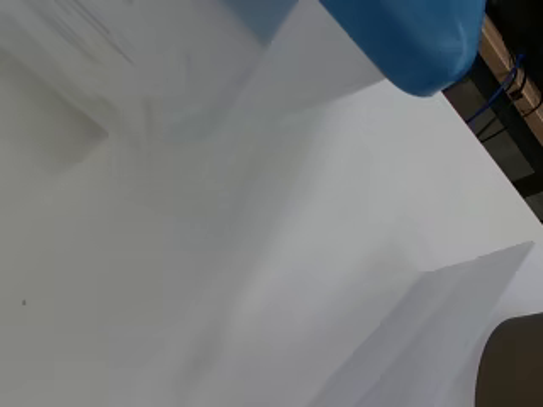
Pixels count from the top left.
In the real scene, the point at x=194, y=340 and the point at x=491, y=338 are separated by 18.4cm, point to point.
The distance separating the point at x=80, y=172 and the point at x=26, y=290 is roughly 7.3cm.
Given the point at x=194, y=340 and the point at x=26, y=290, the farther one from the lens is the point at x=194, y=340.
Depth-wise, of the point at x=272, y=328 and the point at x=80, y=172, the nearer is the point at x=80, y=172.
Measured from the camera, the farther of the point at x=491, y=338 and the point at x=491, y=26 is the point at x=491, y=26.
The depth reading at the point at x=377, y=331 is 41.5cm.
